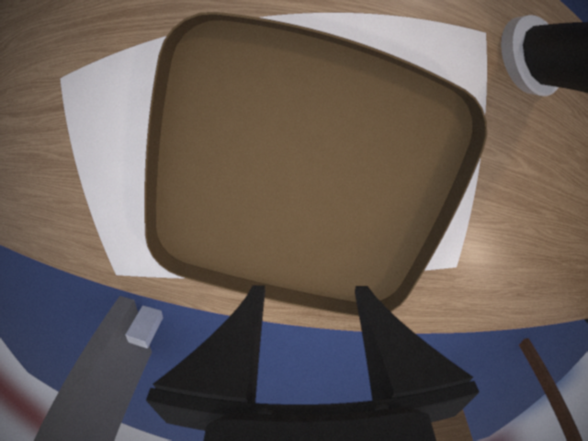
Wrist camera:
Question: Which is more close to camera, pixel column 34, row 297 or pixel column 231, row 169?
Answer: pixel column 231, row 169

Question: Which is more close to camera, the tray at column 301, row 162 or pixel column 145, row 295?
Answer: tray at column 301, row 162

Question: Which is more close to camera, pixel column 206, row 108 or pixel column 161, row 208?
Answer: pixel column 206, row 108

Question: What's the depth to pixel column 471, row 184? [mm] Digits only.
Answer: 253

